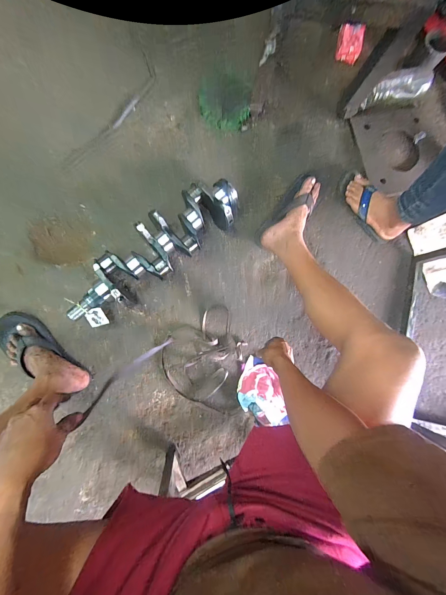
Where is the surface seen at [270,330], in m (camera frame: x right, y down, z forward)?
(0.150, 0.103, 0.768)

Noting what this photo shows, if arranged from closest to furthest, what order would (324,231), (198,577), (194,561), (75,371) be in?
(198,577)
(194,561)
(75,371)
(324,231)

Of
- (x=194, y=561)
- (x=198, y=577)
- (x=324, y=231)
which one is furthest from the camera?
(x=324, y=231)

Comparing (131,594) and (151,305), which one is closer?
(131,594)

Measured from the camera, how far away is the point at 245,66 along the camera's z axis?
795 mm

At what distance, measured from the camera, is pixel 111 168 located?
2.500 feet

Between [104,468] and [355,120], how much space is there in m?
1.370

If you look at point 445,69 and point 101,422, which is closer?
point 101,422

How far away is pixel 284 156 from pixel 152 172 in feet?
1.478

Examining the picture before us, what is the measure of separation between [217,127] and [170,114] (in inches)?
6.21

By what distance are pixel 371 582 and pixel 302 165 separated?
3.127 feet

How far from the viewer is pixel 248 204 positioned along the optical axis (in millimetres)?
803

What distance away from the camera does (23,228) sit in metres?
0.713

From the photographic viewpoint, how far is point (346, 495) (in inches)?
9.86

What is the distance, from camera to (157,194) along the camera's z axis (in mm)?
781

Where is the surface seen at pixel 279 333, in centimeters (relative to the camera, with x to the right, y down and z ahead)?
(17.7, 11.4, 77.0)

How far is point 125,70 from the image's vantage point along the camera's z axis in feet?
2.612

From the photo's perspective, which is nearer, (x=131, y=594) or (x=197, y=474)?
(x=131, y=594)

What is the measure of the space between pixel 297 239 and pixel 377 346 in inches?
14.18

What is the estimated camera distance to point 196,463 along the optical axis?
71.2 centimetres

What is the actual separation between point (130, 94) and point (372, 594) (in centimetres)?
117.5

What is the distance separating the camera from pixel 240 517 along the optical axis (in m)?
0.362

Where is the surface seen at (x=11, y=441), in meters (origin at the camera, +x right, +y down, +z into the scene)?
(-0.259, 0.176, 0.300)
